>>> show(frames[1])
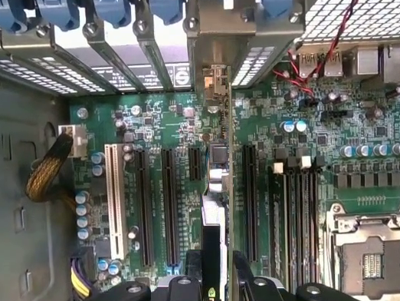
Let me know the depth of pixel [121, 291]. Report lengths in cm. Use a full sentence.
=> Measured from the camera, pixel [121, 291] is 10.2 cm away.
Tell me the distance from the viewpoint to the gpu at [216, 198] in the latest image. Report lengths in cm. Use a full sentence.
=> The gpu at [216, 198] in the latest image lies at roughly 16.1 cm from the camera.
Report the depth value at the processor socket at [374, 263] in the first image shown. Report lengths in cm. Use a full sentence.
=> The range from the camera to the processor socket at [374, 263] in the first image shown is 23.4 cm.
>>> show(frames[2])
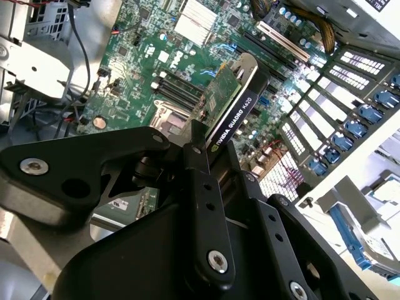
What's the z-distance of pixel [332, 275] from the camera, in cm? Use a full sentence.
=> Pixel [332, 275] is at a depth of 8.0 cm.
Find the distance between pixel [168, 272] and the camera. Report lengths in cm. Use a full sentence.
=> Relative to the camera, pixel [168, 272] sits at a depth of 6.3 cm.
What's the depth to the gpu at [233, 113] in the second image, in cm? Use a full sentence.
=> The camera is separated from the gpu at [233, 113] in the second image by 13.1 cm.
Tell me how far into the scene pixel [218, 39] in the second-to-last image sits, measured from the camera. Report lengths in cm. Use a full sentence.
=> Relative to the camera, pixel [218, 39] in the second-to-last image sits at a depth of 13.0 cm.
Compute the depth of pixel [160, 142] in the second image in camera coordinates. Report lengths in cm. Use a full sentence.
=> Relative to the camera, pixel [160, 142] in the second image sits at a depth of 10.9 cm.
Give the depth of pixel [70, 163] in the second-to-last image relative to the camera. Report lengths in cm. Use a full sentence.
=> The depth at pixel [70, 163] in the second-to-last image is 22.9 cm.
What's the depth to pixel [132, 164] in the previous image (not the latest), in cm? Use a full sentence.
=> Pixel [132, 164] in the previous image (not the latest) sits 23.0 cm from the camera.
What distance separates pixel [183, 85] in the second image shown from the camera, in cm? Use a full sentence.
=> Measured from the camera, pixel [183, 85] in the second image shown is 36.9 cm away.
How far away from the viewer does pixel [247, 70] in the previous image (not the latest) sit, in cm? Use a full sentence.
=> The distance between the camera and pixel [247, 70] in the previous image (not the latest) comes out to 17.7 cm.
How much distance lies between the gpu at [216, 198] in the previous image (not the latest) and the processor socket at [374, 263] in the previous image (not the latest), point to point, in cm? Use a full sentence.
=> Between the gpu at [216, 198] in the previous image (not the latest) and the processor socket at [374, 263] in the previous image (not the latest), the distance is 16.1 cm.
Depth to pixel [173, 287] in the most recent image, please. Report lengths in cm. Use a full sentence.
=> The distance between the lens and pixel [173, 287] in the most recent image is 6.0 cm.
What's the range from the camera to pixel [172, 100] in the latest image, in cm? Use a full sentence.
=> The distance between the camera and pixel [172, 100] in the latest image comes out to 38.1 cm.
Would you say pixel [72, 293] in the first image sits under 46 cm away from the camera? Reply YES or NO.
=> YES.
